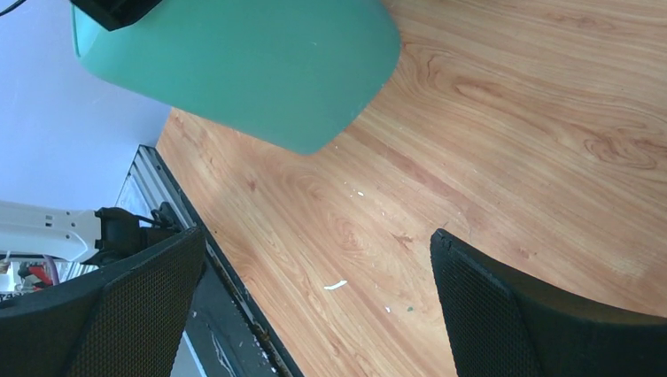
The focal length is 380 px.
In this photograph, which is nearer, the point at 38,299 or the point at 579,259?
the point at 38,299

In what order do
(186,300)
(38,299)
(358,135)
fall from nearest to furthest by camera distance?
(38,299) → (186,300) → (358,135)

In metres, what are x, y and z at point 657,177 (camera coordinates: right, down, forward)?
(0.222, -0.008, 0.259)

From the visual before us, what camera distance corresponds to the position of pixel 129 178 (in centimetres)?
86.1

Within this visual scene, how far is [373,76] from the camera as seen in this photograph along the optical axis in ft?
1.35

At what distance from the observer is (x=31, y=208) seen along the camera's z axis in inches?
19.03

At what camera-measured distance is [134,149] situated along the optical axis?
2.778ft

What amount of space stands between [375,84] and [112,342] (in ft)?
1.24

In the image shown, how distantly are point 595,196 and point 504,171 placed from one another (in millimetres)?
69

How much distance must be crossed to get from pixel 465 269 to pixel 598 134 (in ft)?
0.81

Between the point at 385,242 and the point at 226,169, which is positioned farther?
the point at 226,169

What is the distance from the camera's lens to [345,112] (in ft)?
1.42

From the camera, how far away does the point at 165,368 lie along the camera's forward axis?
0.12 metres

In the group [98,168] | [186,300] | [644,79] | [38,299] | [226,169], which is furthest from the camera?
[98,168]

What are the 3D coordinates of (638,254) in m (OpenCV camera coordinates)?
(0.209, 0.045, 0.260)

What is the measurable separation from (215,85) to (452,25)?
0.785 ft

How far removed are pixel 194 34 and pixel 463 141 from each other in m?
0.25

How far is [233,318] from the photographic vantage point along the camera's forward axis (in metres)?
0.54

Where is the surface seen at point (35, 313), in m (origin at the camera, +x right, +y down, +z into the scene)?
(-0.053, 0.022, 0.067)

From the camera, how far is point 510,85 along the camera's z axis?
33.4 centimetres

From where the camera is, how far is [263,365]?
0.48 meters

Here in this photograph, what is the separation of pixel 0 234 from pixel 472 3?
1.924 ft

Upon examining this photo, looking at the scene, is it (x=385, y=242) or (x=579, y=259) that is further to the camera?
(x=385, y=242)
